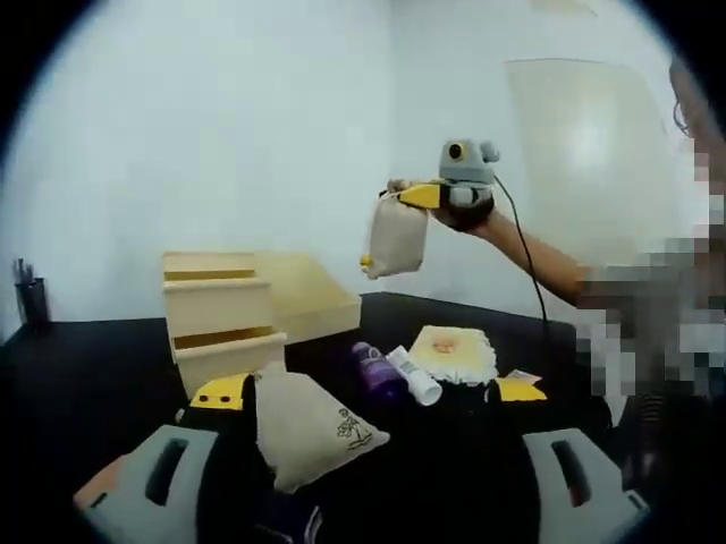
The estimated depth of the cloth pouch near 396,238 from the camera is 253 millimetres.
The camera sees the point at 560,288 at a depth of 308 millimetres.
The estimated depth of the top drawer near 216,304 from the camera is 216 millimetres.
The white tube near 414,376 appears at a camera distance of 240 millimetres.
In terms of distance to the camera, between the purple bottle near 377,372 and the pale cloth near 454,354 the larger belongs to the pale cloth.
Measured in 3D, the distance from the white tube near 414,376 to the purple bottle near 377,372 is 41 millimetres.
As for the point at 297,452 and the point at 516,111, the farther away is the point at 516,111.
From the look of it, the point at 166,254 is 213 millimetres from the camera.
